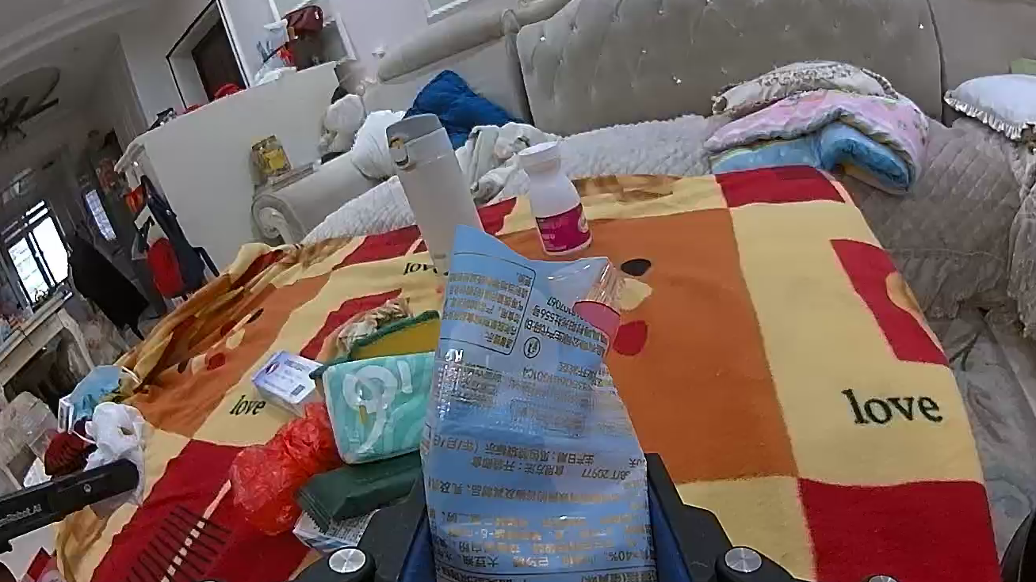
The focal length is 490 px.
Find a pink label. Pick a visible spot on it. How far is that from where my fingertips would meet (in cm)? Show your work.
Where the fingertips would meet: at (537, 477), depth: about 12.9 cm
Pink label: at (563, 233), depth: about 46.0 cm
Forward = object depth - fingertip depth = 46.0 - 12.9 = 33.1 cm
Right of the fingertips: about 2.8 cm
Down from the fingertips: about -14.1 cm
Distance = sqrt(forward^2 + right^2 + down^2) = sqrt(33.1^2 + 2.8^2 + (-14.1)^2) = 36.1 cm
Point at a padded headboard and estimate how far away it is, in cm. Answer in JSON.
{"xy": [659, 33], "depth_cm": 128.7}
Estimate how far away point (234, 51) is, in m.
2.231
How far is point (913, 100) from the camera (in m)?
1.054
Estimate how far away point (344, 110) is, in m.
1.987
